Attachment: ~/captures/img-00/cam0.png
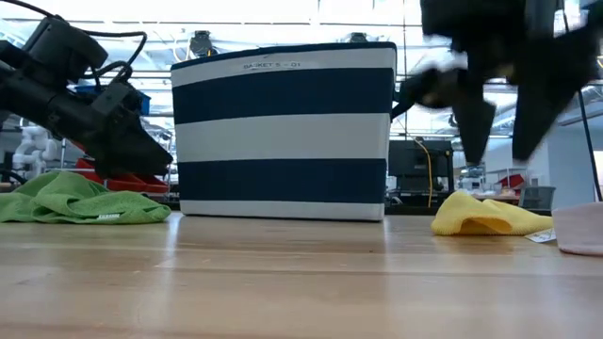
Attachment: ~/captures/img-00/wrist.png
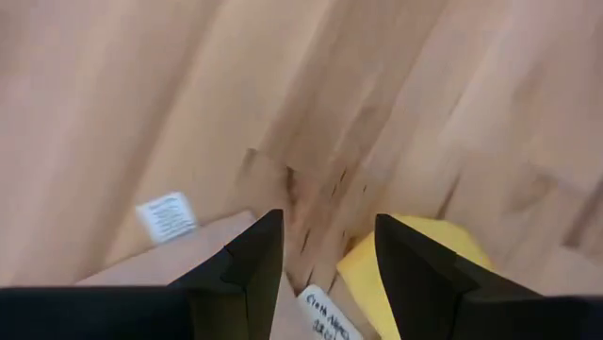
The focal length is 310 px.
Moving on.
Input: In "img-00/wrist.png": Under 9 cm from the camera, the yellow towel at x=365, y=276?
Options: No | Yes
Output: No
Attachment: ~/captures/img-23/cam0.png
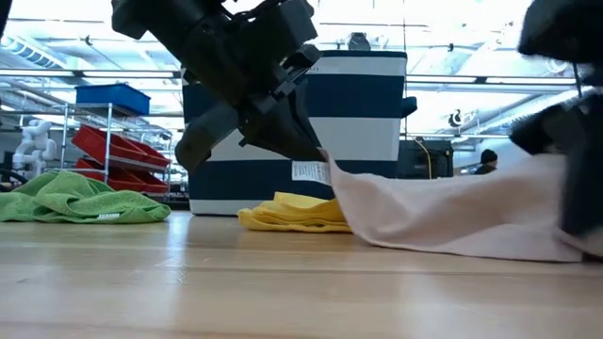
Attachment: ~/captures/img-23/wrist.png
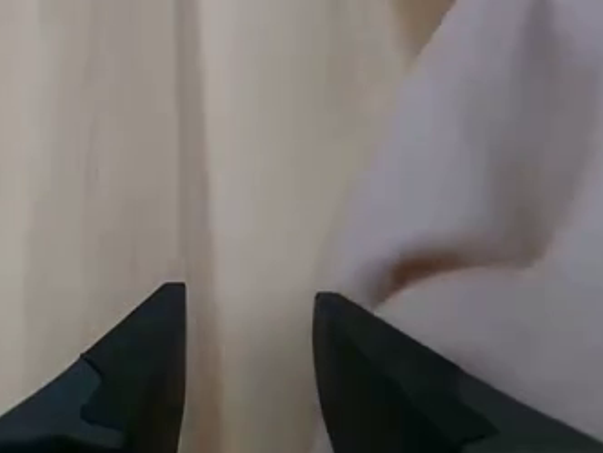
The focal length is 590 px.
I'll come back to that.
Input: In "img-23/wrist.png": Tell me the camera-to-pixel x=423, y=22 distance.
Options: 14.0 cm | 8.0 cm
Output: 14.0 cm
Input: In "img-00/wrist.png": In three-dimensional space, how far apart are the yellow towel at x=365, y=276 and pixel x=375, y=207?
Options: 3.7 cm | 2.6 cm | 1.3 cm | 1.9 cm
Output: 3.7 cm
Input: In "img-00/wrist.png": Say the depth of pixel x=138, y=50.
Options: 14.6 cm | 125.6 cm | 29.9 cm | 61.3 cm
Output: 14.6 cm
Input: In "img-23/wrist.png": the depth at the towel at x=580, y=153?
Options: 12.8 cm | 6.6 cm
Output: 12.8 cm
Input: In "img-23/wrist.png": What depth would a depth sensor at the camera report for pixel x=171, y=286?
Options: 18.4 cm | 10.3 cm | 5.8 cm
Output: 10.3 cm
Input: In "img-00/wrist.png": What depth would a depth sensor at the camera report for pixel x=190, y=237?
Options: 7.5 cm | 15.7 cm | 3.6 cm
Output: 15.7 cm
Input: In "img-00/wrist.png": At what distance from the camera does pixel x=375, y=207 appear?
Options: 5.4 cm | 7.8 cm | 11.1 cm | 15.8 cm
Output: 15.8 cm
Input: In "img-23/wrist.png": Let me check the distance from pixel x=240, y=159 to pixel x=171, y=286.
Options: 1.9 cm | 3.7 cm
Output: 3.7 cm
